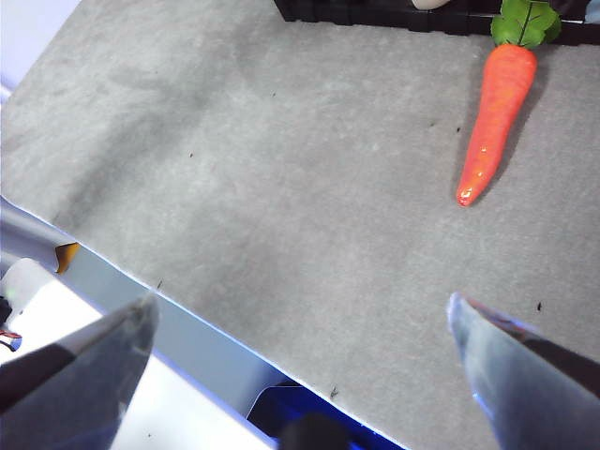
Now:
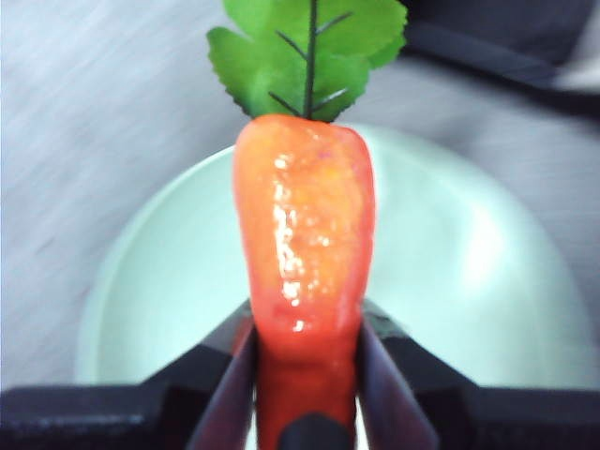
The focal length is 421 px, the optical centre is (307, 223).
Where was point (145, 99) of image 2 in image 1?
[227, 80]
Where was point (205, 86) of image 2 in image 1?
[256, 66]
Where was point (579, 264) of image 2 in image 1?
[437, 98]
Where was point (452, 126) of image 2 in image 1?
[379, 52]
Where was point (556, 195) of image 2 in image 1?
[428, 71]
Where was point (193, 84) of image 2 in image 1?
[250, 67]
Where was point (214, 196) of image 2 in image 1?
[267, 114]
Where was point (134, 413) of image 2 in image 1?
on the gripper
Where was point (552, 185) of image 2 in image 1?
[427, 67]
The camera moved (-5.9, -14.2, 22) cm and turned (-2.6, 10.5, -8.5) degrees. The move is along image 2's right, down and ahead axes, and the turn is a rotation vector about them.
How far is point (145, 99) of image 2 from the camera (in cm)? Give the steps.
Match in image 1: (227, 80)
Lens distortion: small
With the camera's turn undone = (227, 80) rotated by (2.6, -10.5, 8.5) degrees = (167, 34)
Parallax in y = 34 - 99 = -65 px
Pixels from centre = 34 - 223 = -189 px
Depth = (focal length × move down - pixels from centre × move ahead) / parallax = (421 × (-14.2) - (-189) × 22) / (-65) = (-5978.2 - (-4158)) / (-65) = -1820.2 / (-65) = 28.0 cm
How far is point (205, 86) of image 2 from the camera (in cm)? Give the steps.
Match in image 1: (256, 66)
Lens distortion: small
With the camera's turn undone = (256, 66) rotated by (2.6, -10.5, 8.5) degrees = (201, 26)
Parallax in y = 26 - 86 = -60 px
Pixels from centre = 26 - 223 = -197 px
Depth = (focal length × move down - pixels from centre × move ahead) / parallax = (421 × (-14.2) - (-197) × 22) / (-60) = (-5978.2 - (-4334)) / (-60) = -1644.2 / (-60) = 27.4 cm
